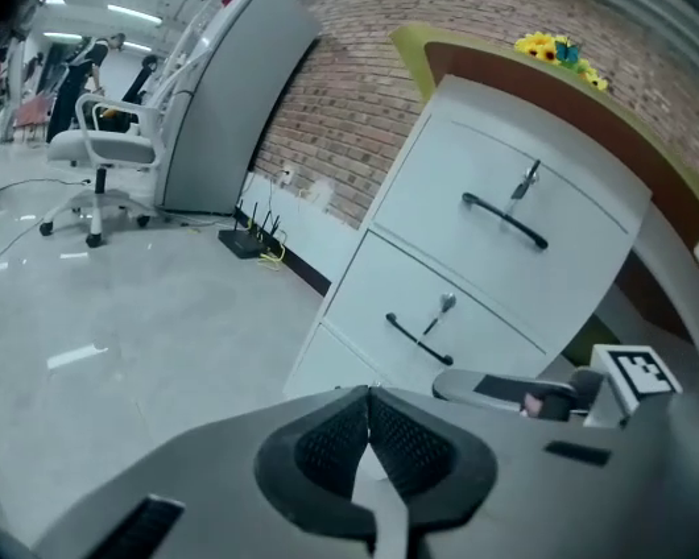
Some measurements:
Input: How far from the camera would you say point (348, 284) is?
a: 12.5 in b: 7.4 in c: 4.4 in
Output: a: 12.5 in
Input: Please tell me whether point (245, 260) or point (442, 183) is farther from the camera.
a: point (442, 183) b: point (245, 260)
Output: b: point (245, 260)
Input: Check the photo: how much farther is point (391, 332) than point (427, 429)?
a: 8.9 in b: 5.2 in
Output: a: 8.9 in
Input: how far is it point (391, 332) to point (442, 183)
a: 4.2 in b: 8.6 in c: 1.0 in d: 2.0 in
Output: b: 8.6 in
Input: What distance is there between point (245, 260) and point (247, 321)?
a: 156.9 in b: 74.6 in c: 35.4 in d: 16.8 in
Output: d: 16.8 in
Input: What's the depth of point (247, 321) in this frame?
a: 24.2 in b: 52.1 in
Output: a: 24.2 in
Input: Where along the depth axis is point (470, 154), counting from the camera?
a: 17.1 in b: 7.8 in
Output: b: 7.8 in
